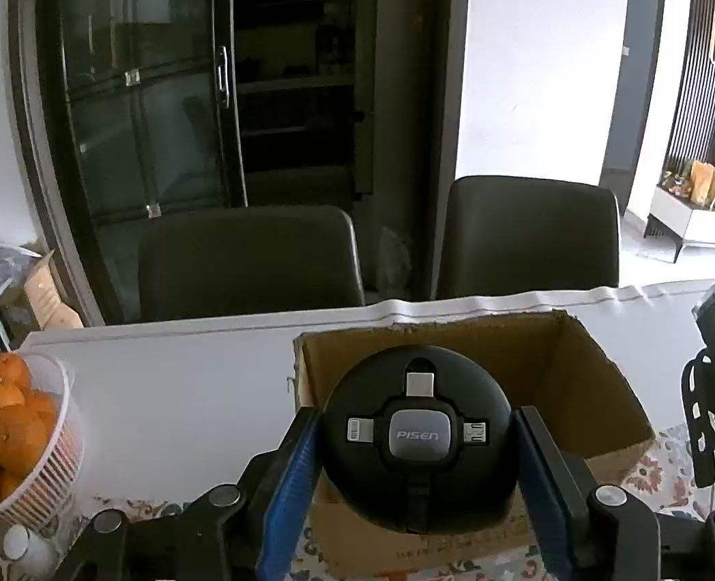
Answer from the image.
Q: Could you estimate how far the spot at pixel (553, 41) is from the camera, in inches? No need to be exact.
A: 43 in
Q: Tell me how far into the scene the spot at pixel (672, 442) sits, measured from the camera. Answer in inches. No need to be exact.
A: 14 in
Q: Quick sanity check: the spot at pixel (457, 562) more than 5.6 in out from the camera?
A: Yep
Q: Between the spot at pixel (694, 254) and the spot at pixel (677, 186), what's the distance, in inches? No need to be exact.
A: 20 in
